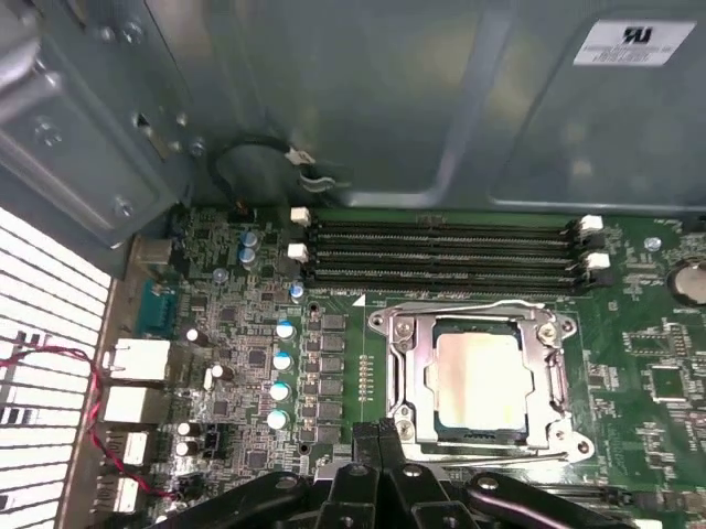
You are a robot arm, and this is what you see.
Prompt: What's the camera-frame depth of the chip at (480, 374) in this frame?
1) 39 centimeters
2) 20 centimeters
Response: 2

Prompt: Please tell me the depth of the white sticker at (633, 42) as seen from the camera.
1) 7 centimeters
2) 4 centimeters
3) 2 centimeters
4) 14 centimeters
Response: 4

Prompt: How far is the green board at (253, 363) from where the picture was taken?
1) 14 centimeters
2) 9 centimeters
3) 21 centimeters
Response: 3

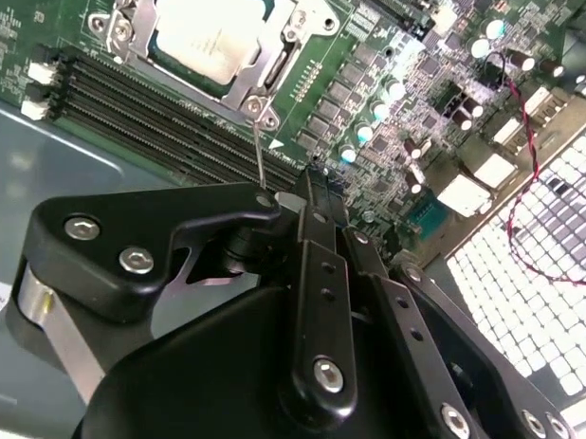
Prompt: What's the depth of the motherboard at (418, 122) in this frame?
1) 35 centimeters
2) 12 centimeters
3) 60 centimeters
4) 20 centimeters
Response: 4

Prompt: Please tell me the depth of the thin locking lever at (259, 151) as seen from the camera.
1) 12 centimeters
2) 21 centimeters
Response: 2

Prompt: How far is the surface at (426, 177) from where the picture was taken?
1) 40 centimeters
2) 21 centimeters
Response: 2

